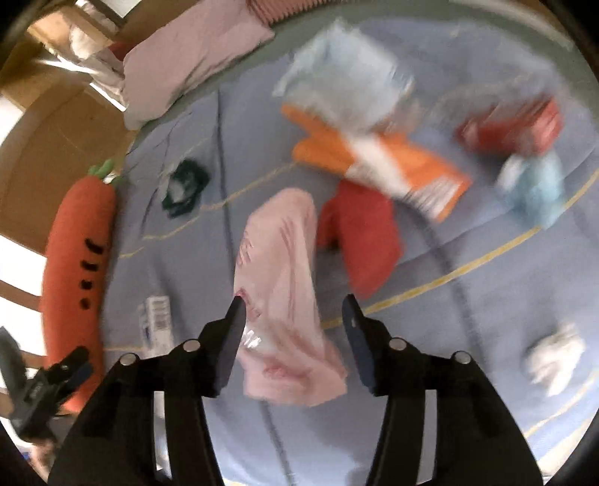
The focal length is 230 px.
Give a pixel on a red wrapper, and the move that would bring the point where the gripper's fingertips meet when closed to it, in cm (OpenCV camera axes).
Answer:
(359,239), offset (4.2, -3.9, 2.1)

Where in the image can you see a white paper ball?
[558, 355]

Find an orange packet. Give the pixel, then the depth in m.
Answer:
[378,165], 0.159 m

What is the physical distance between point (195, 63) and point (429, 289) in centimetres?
75.0

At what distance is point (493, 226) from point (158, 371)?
23.9 centimetres

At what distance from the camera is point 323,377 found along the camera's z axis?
121 mm

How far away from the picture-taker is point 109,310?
302mm

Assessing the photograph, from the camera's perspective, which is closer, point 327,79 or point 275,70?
point 327,79

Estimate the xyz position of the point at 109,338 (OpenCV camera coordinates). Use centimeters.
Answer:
(-33.4, 17.0, 28.3)

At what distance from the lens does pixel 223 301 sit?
0.22 metres

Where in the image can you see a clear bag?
(344, 75)

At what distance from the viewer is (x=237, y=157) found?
0.965 ft

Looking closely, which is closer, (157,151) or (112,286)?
(112,286)

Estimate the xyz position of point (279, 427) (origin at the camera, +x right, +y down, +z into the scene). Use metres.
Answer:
(-0.014, 0.159, 0.151)

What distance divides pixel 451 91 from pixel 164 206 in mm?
413

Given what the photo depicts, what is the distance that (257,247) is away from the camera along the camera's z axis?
146mm

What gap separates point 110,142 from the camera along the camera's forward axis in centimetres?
57.8

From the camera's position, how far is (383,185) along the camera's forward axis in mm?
153

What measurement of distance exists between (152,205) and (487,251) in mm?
462

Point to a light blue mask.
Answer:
[535, 191]

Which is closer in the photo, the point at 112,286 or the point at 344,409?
the point at 344,409

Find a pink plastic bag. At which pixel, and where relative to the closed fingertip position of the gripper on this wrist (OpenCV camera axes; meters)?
[281,258], offset (-0.010, -0.027, 0.013)

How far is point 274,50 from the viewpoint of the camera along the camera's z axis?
0.44 meters
